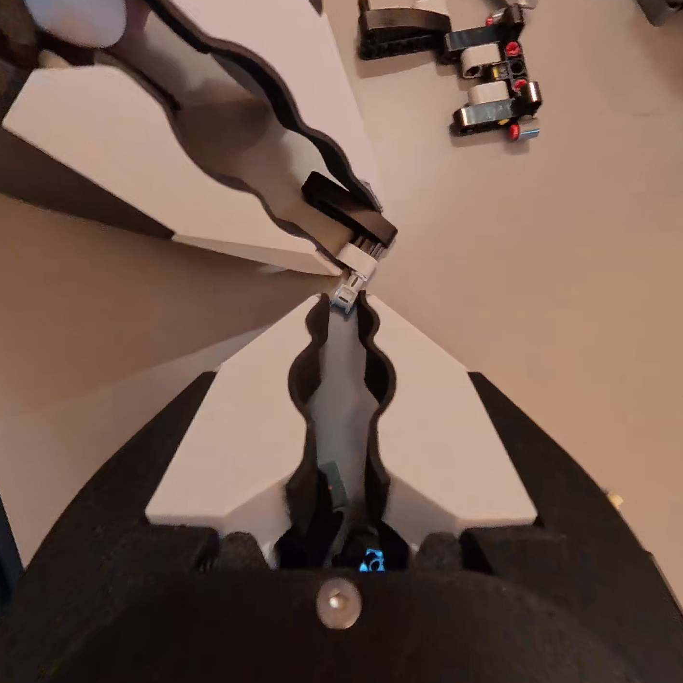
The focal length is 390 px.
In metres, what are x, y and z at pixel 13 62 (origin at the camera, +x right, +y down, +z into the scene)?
(-0.072, -0.061, 0.084)

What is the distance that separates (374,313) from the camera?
11.8 cm

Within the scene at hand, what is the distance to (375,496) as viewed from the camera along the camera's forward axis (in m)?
0.077

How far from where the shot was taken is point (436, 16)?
153mm

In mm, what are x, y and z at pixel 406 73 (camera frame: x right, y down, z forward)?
(28, -114, 163)

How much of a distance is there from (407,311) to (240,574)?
0.119 m

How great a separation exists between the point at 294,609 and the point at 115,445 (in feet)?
0.431

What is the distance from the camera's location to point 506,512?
0.065 m

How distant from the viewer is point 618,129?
162 millimetres

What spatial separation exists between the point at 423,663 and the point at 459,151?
16.9 cm

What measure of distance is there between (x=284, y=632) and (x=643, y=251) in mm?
186

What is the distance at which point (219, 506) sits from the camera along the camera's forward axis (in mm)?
65

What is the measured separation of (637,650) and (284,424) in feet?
0.202

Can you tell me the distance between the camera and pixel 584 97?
0.163m

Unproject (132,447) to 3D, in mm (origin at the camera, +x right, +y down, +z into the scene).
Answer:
(-40, 20, 75)

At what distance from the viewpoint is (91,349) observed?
0.154 meters

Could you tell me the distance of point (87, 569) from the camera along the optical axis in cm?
5.7

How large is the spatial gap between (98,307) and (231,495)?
0.125 m
